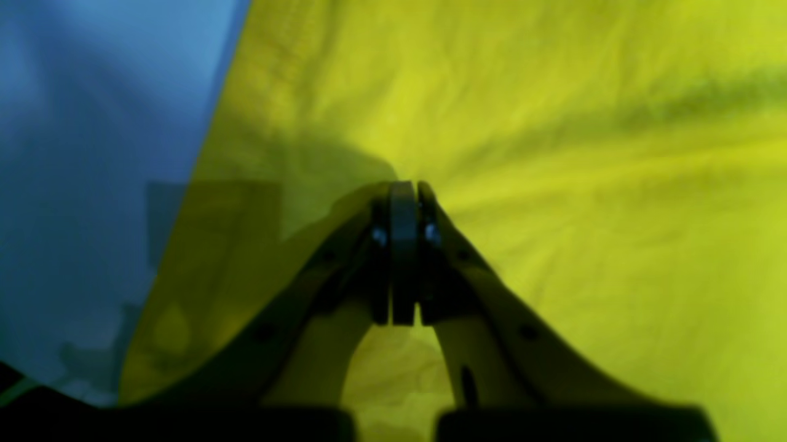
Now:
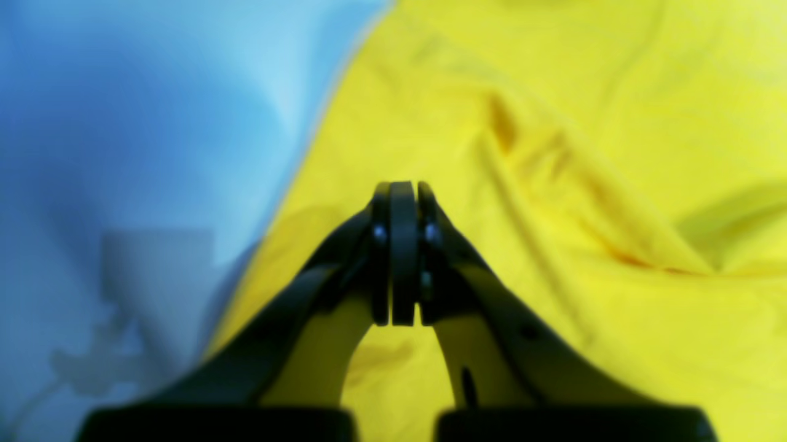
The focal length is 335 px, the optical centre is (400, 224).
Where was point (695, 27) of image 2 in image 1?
out of view
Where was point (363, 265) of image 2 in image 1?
on the gripper
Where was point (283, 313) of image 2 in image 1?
on the gripper
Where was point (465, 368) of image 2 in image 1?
on the gripper
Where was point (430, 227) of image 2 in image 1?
on the gripper
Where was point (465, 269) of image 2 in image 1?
on the gripper
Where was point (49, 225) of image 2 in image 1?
out of view
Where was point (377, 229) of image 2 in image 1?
on the gripper
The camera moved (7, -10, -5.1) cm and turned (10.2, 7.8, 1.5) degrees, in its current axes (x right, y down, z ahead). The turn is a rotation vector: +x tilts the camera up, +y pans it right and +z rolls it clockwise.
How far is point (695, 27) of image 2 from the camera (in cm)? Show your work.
Match in image 1: out of view, so can't triangulate
Estimated depth ≈ 20.3 cm
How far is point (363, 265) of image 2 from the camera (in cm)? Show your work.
Match in image 1: it moves with the camera, so can't triangulate
Estimated depth ≈ 8.8 cm
